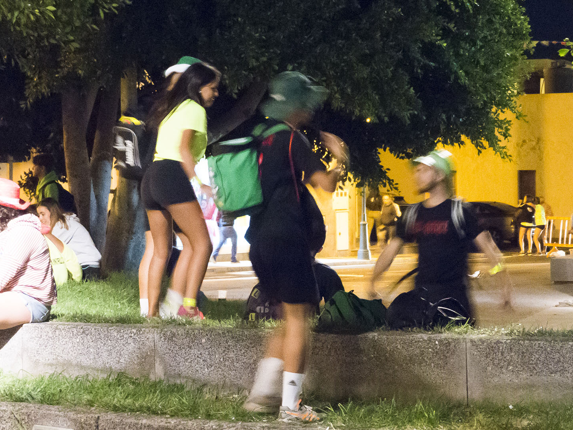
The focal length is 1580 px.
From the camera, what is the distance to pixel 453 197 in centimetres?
1107

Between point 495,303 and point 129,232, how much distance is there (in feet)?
16.8

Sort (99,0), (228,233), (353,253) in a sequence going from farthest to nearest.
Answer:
1. (353,253)
2. (228,233)
3. (99,0)

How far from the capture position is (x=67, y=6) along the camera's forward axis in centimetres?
1700

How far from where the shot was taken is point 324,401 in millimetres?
9718

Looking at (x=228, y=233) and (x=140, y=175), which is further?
(x=228, y=233)

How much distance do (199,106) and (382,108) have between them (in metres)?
10.9

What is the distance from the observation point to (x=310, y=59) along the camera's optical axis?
19.6m

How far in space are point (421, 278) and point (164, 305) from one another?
2234 mm

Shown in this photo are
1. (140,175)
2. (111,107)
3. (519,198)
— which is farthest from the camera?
(519,198)

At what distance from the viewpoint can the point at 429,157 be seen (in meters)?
11.0

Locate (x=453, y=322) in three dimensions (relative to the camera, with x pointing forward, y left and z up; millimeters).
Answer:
(10056, -1056, -683)

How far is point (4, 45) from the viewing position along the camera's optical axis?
19664 mm

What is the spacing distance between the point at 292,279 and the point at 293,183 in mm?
570

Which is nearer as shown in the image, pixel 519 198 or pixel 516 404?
pixel 516 404

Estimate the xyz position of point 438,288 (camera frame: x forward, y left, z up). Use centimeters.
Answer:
(1046, -100, -48)

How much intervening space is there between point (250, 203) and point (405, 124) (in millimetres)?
16638

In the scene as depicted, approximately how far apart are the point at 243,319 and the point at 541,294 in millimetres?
15058

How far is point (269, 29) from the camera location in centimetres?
1923

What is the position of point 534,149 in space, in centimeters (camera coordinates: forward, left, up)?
(6225, -973, 258)

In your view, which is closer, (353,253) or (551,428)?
(551,428)

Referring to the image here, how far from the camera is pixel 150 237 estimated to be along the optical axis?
1246cm

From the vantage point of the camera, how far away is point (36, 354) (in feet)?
37.5
